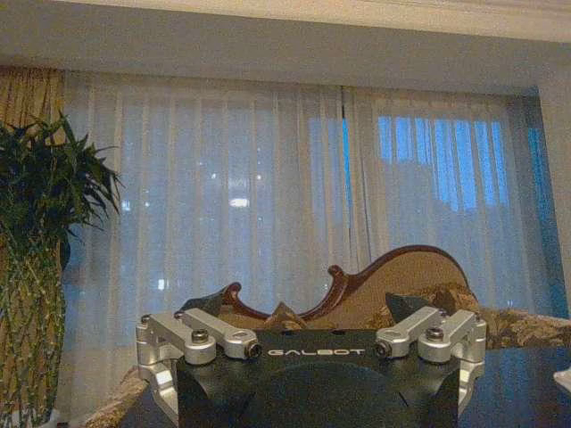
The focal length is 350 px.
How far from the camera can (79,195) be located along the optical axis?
165.3 centimetres

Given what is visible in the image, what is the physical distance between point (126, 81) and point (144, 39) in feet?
2.182

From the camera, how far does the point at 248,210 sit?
8.633 feet

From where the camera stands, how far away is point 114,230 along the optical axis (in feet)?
7.993

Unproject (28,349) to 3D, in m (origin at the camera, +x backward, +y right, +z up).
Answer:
(-1.675, -1.243, -0.629)

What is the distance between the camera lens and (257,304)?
8.402ft

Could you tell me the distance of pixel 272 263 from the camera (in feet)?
8.594

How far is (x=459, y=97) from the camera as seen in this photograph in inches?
119.50

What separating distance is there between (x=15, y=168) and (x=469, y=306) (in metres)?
2.216

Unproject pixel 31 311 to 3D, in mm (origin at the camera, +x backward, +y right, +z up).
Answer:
(-1639, -1200, -440)

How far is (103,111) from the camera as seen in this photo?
2.520 m

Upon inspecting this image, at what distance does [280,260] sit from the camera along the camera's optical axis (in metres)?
2.632

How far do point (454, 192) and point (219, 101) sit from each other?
2.038 meters

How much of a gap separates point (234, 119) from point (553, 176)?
2.306 metres

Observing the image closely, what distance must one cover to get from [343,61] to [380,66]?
273mm

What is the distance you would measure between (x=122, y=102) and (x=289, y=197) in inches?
55.28

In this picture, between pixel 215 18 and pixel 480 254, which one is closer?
pixel 215 18

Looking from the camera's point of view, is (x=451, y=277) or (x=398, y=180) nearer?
(x=451, y=277)

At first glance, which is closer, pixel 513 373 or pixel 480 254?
pixel 513 373

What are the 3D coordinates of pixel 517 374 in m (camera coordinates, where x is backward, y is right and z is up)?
(-0.572, 0.380, -0.256)

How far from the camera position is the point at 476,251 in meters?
2.845

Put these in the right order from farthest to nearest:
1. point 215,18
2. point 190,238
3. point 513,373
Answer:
point 190,238, point 215,18, point 513,373

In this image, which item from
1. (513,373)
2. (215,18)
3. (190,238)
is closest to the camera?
(513,373)
